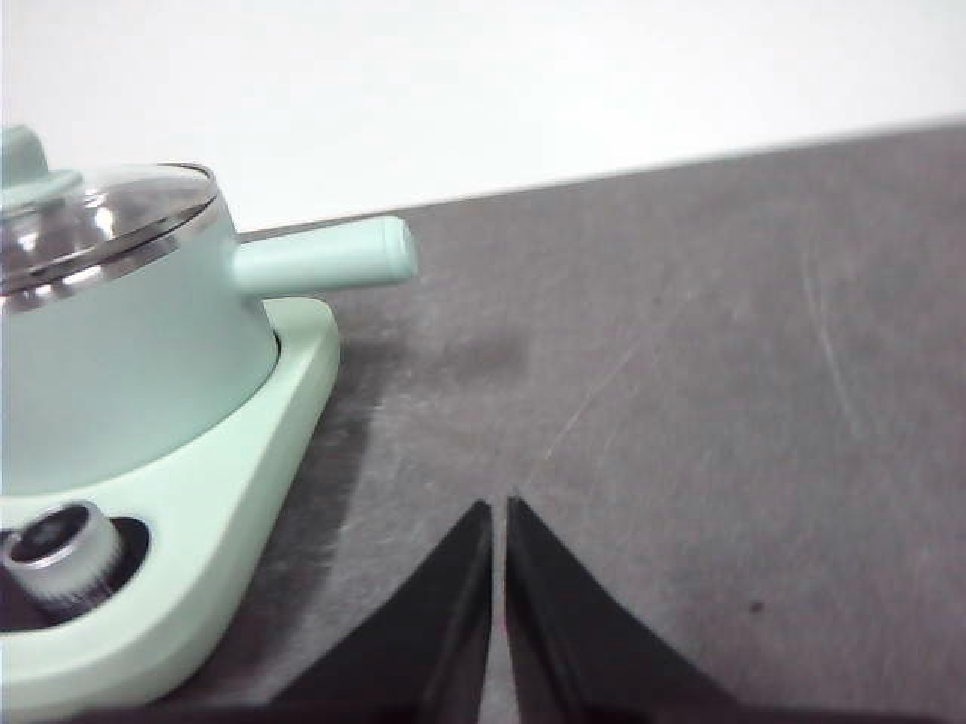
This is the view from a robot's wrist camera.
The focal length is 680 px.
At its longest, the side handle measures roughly 8.3 centimetres.
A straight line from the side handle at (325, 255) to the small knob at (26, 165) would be 12.8 centimetres long.
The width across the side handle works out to 2.8 centimetres.
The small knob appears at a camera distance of 28.7 centimetres.
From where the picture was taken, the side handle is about 30.4 centimetres away.
